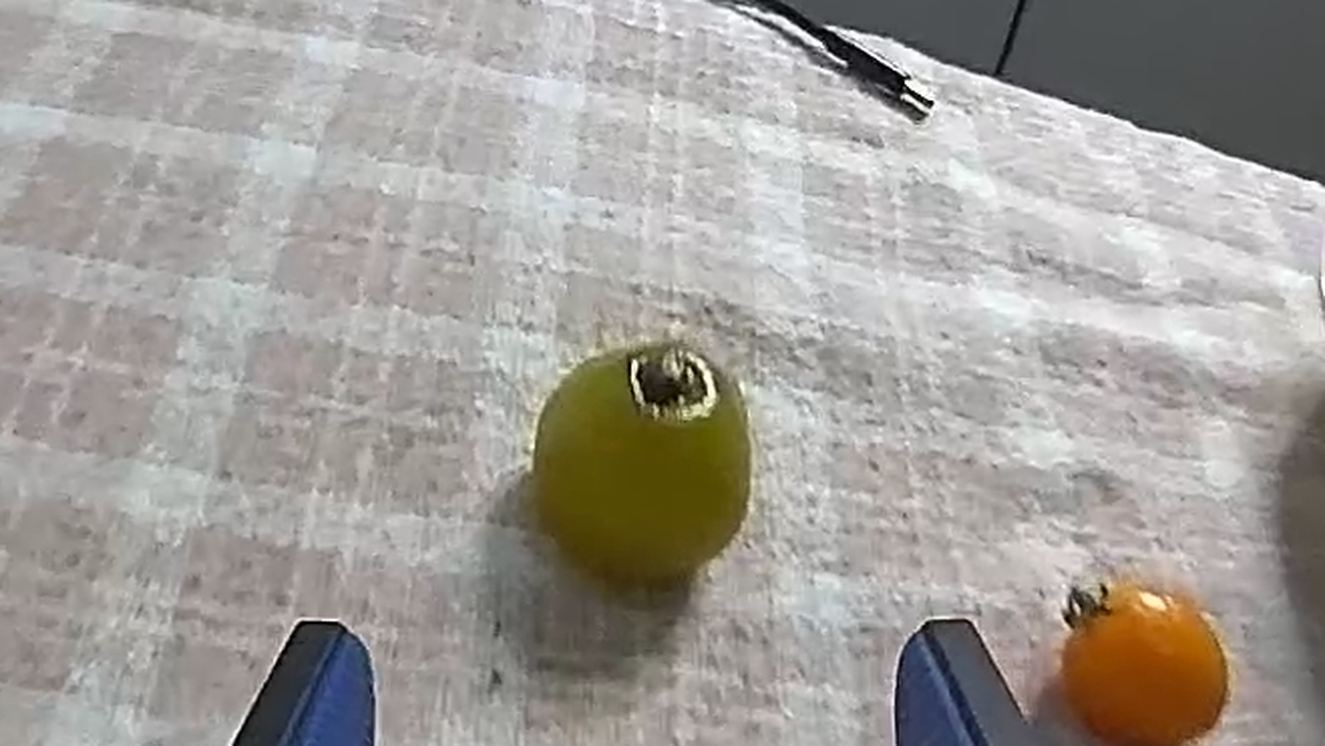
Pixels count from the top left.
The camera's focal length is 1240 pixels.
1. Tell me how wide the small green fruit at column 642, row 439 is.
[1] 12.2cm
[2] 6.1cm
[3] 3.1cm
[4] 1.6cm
[3] 3.1cm
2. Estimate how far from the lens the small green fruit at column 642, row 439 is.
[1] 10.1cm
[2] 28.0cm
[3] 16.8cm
[3] 16.8cm
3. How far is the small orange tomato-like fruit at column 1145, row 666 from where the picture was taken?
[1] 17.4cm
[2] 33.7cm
[1] 17.4cm
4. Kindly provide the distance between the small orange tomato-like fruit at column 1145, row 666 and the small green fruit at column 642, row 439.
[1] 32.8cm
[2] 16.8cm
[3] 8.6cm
[3] 8.6cm
